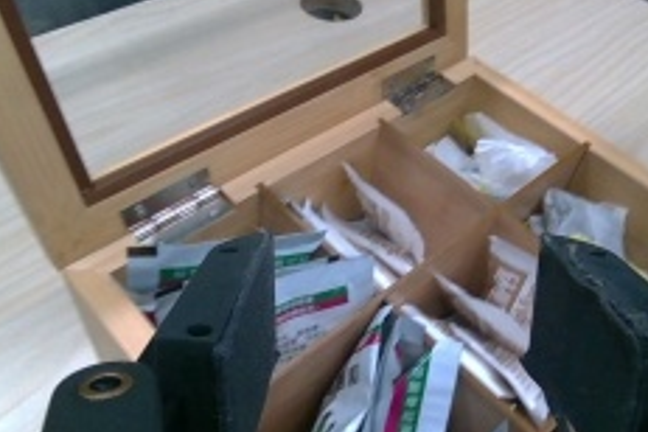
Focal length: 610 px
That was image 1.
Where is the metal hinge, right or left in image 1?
Left
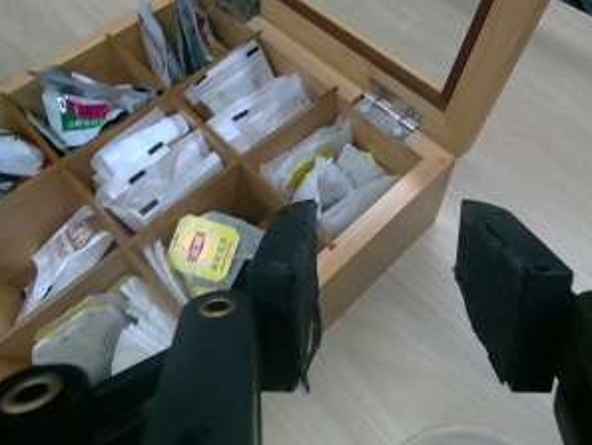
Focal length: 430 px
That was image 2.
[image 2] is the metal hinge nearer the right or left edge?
Right
